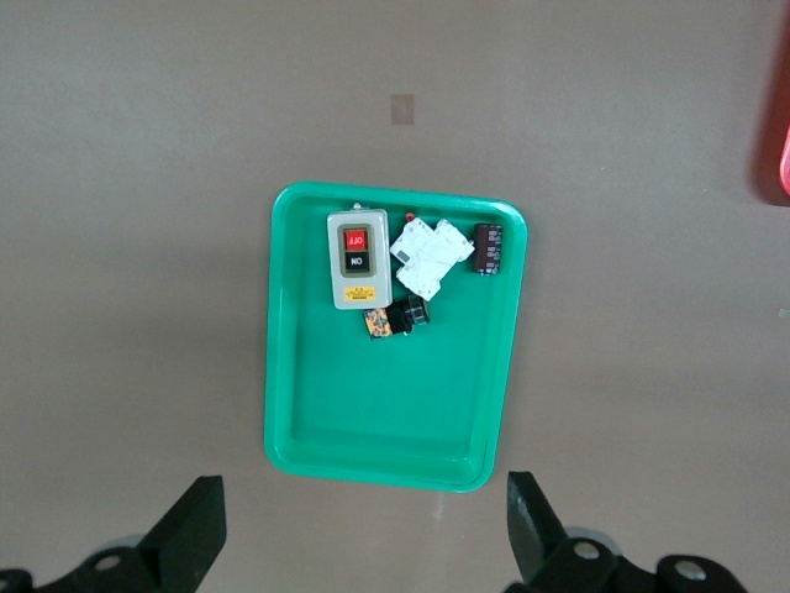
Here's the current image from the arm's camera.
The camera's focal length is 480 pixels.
### How far ahead of the fingertips is the green tray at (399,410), measured along the gripper's pointing direction? Tell me briefly.
39 centimeters more.

### From the jaws, how far left or right is the green tray? Tell me briefly.
It's 1 centimeter right.

